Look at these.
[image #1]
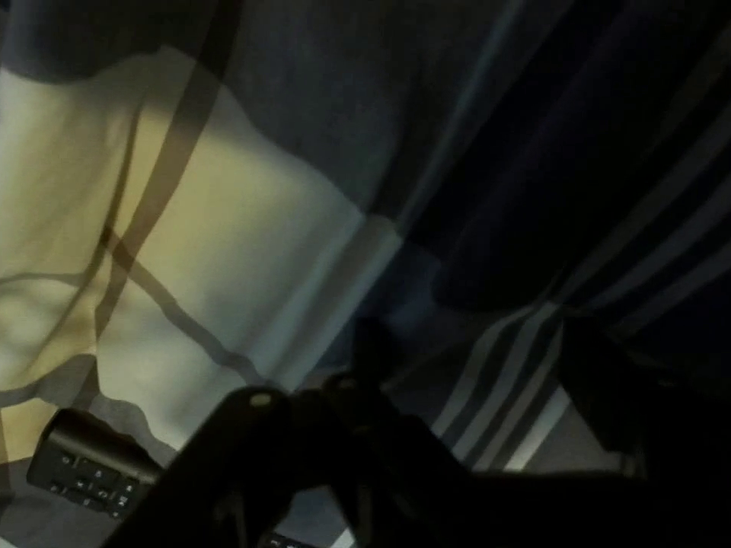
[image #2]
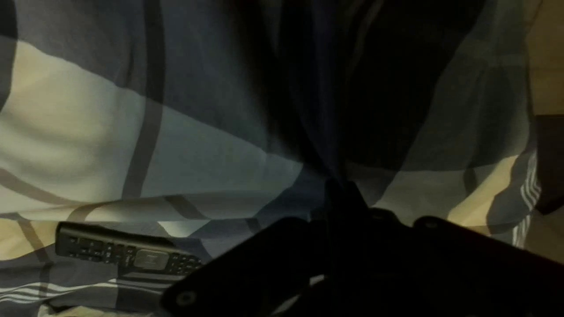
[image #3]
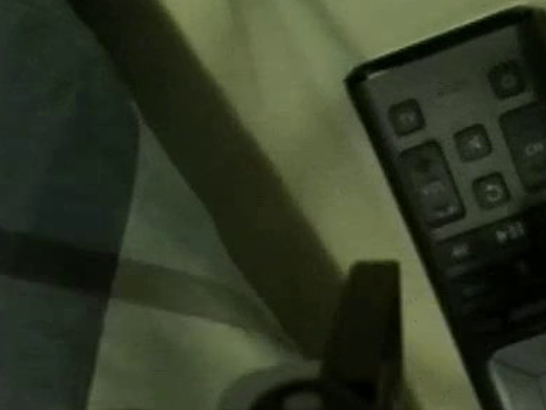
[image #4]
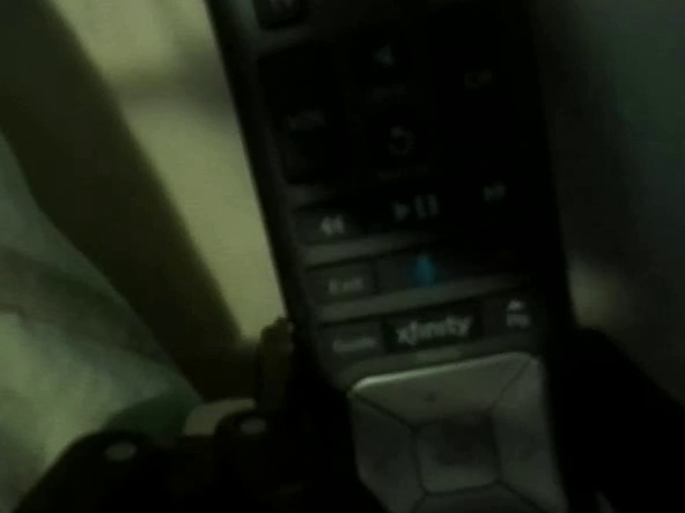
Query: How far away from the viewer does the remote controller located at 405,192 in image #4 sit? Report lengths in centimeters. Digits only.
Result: 13.2
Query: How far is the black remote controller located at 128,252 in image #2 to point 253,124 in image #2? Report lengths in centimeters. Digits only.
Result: 25.1
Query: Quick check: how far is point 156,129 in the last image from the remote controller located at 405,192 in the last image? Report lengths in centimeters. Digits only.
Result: 5.5
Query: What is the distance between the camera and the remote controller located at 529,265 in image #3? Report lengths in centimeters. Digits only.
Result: 24.9
